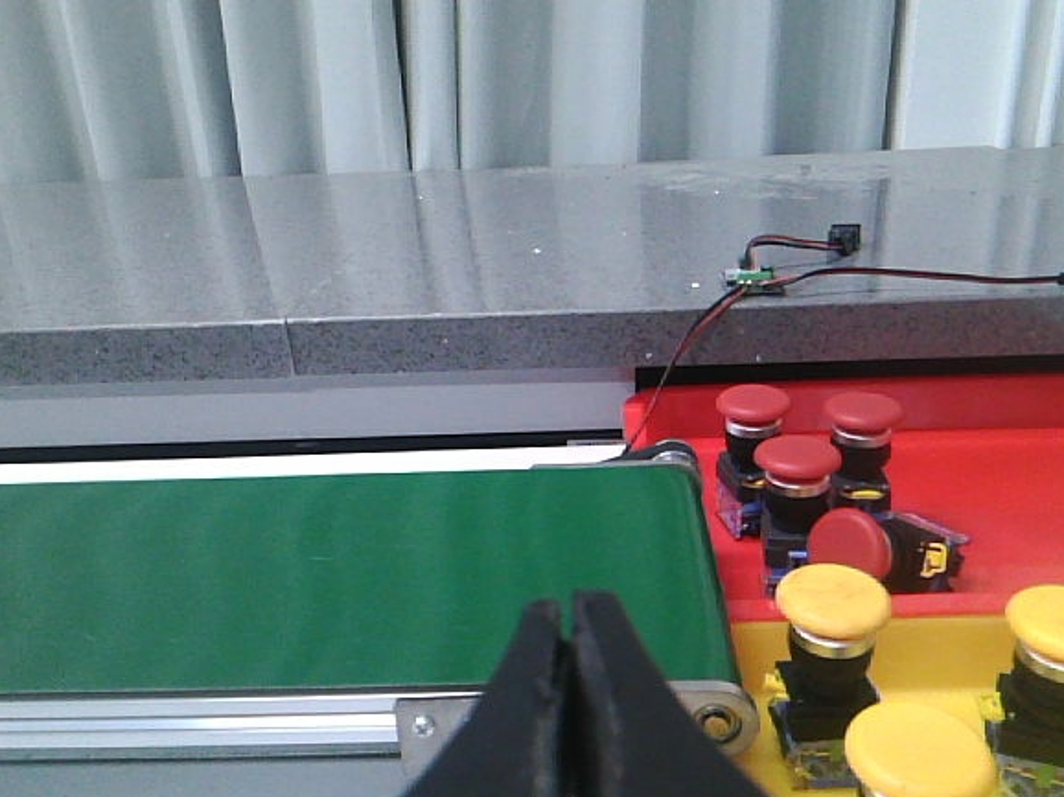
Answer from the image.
The yellow button seen at 838,602 lies at roughly 30.8cm from the camera.
From the image, the width of the yellow button seen at 838,602 is estimated at 3.7cm.
Weighing the yellow tray seen at 937,661 against the red tray seen at 1035,464 for camera distance, the nearer is the yellow tray.
The distance from the camera to the red button seen at 844,538 comes out to 39.5cm.
